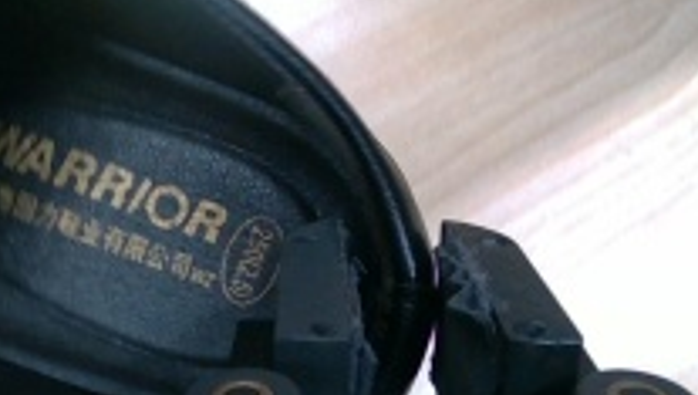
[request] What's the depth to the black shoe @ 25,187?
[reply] about 176 mm
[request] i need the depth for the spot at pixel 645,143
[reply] about 230 mm
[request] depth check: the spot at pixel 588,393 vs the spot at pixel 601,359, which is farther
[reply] the spot at pixel 601,359
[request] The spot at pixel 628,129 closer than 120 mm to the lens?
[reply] no
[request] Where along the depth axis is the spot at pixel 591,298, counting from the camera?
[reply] about 227 mm
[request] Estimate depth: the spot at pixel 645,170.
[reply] about 230 mm
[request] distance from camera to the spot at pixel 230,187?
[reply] about 176 mm
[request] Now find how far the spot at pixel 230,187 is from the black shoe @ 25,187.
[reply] about 50 mm
